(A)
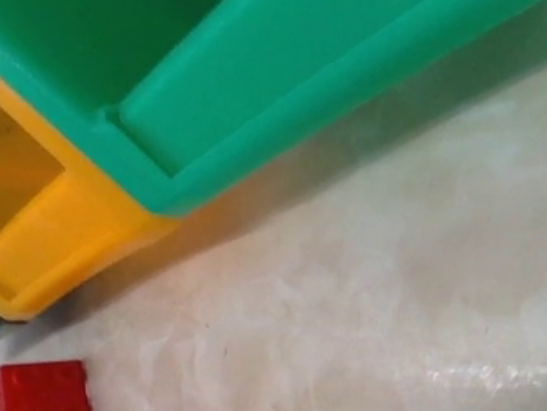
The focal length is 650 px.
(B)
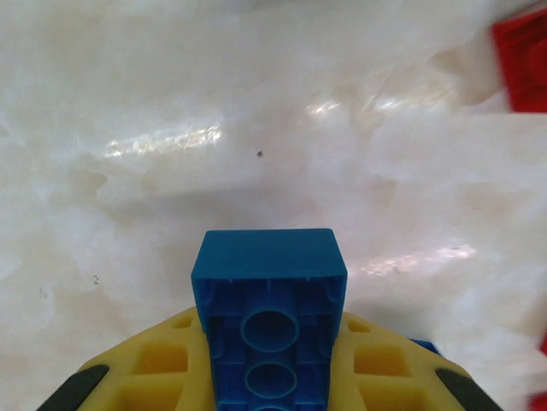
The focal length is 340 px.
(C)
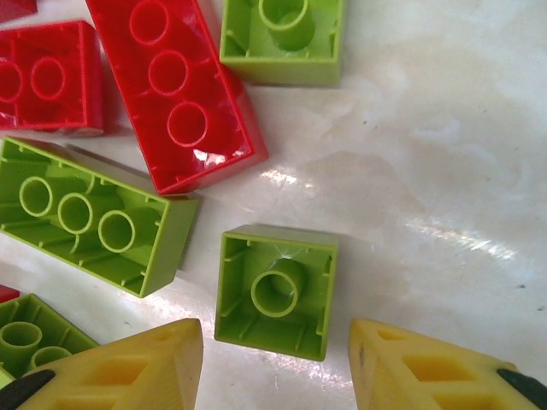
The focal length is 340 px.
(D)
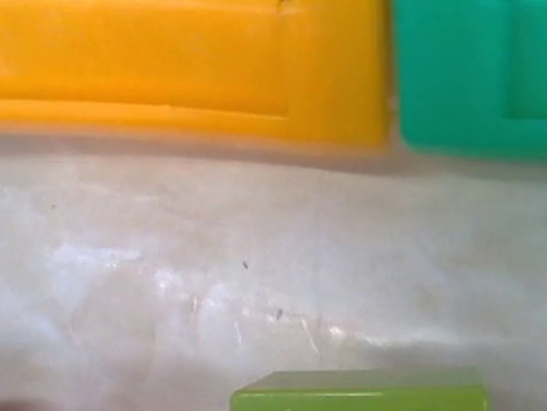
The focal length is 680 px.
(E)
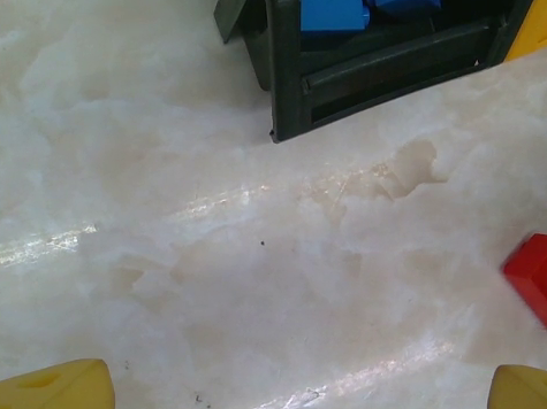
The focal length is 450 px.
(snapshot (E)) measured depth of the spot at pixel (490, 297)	25cm.
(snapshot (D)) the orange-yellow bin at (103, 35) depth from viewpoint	11cm.
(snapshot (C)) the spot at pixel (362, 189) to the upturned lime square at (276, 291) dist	4cm.
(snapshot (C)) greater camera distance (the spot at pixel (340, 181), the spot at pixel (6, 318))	The spot at pixel (6, 318).
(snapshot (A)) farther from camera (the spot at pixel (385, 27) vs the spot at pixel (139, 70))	The spot at pixel (139, 70).
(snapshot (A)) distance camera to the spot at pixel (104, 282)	26cm.
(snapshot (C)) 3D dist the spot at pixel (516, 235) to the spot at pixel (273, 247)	7cm.
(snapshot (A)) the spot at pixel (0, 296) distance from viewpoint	23cm.
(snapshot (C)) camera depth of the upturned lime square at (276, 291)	11cm.
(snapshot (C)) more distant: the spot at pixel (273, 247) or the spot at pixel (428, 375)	The spot at pixel (273, 247).
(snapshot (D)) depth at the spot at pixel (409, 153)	14cm.
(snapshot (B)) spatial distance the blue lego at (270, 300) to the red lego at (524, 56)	11cm.
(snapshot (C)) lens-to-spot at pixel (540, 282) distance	10cm.
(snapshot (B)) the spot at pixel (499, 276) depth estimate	14cm.
